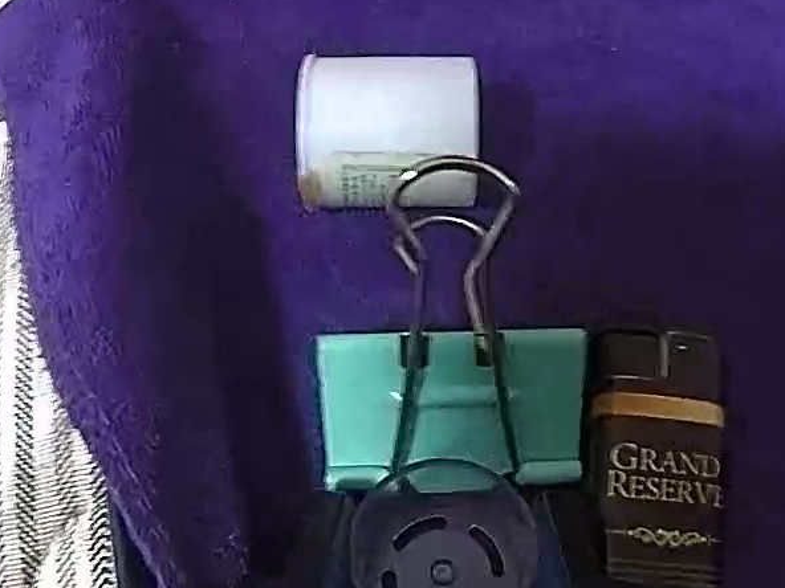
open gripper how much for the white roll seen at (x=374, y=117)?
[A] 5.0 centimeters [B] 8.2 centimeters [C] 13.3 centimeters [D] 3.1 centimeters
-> [D] 3.1 centimeters
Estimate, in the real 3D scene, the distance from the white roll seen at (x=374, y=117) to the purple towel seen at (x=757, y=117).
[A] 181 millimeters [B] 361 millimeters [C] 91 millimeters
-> [C] 91 millimeters
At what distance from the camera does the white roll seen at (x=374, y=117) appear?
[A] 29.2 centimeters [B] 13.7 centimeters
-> [B] 13.7 centimeters
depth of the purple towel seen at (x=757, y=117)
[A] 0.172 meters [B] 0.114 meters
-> [A] 0.172 meters
